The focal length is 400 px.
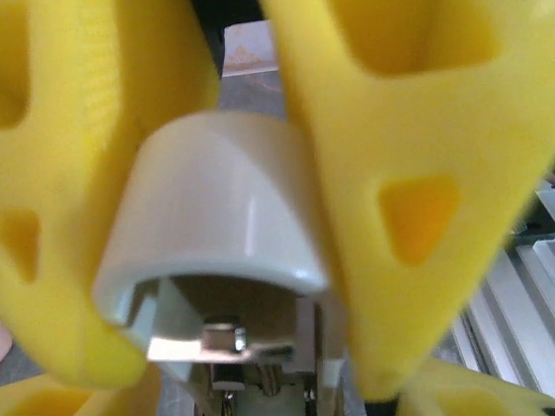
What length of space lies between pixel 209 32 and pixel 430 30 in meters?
0.059

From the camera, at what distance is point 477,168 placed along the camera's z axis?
0.091 feet

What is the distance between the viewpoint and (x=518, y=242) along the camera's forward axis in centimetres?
30.7

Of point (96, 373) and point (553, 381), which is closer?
point (96, 373)

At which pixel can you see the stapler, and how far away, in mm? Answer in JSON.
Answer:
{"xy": [220, 195], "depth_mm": 30}

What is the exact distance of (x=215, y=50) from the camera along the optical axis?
0.087 m

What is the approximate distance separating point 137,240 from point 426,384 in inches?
2.47

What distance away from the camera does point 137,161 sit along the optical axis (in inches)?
1.40

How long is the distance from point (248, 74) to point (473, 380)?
0.527 meters

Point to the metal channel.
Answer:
(229, 342)

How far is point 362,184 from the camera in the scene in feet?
0.094

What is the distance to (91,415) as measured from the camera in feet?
0.196

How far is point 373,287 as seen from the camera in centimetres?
2.9

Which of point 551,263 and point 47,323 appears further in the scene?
point 551,263

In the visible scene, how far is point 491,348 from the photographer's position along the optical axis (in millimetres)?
255

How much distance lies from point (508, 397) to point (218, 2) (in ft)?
0.310

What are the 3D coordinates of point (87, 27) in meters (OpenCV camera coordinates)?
(-0.016, -0.015, 0.032)

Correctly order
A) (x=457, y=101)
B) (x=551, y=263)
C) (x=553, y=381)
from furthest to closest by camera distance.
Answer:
1. (x=551, y=263)
2. (x=553, y=381)
3. (x=457, y=101)

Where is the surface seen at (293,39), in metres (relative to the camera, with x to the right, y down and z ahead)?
(0.001, -0.013, 0.031)
